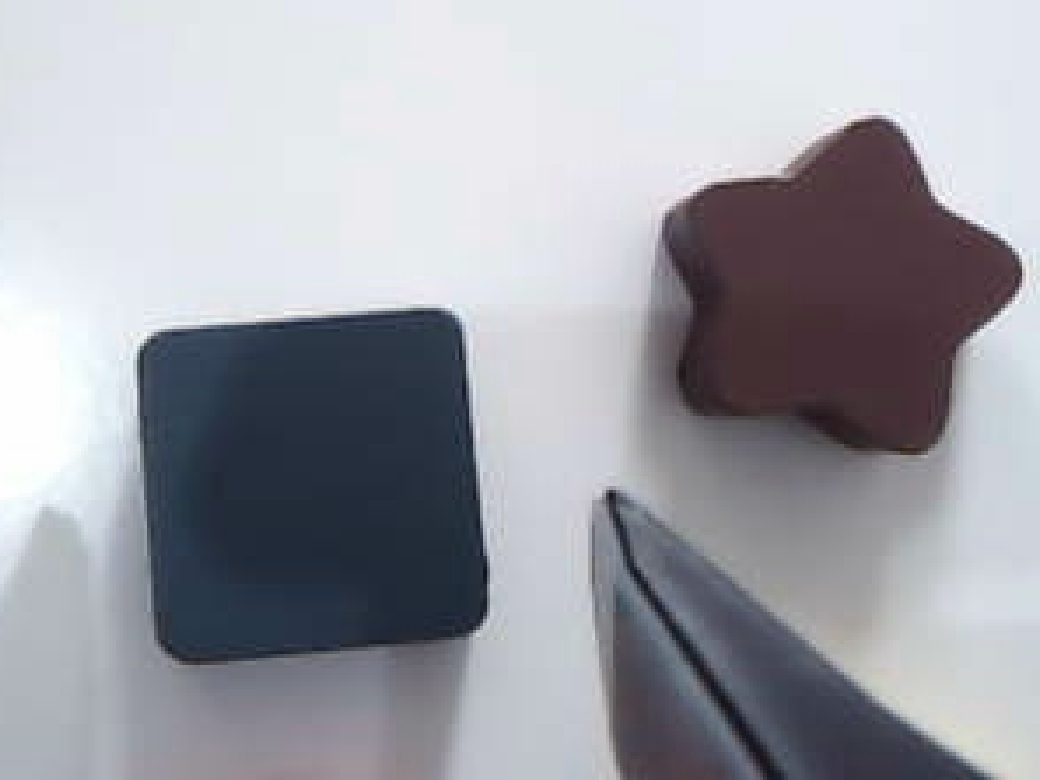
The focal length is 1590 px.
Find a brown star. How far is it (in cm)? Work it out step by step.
Position in the image: (842, 292)
Edges: (688, 285), (1017, 285)
Apparent size = 1017 − 688 = 329 px
Physical size ≈ 3.1 cm
Depth = focal length × physical size / apparent size = 1590 × 3.1 / 329 = 15.0 cm
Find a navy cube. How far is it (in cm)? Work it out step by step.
Position in the image: (313, 484)
Edges: (297, 319), (325, 647)
Apparent size = √((325 − 297)² + (647 − 319)²) = 329 px
Physical size ≈ 3.1 cm
Depth = focal length × physical size / apparent size = 1590 × 3.1 / 329 = 15.0 cm
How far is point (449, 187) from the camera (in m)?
0.167
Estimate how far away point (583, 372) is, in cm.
16.6
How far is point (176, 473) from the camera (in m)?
0.153
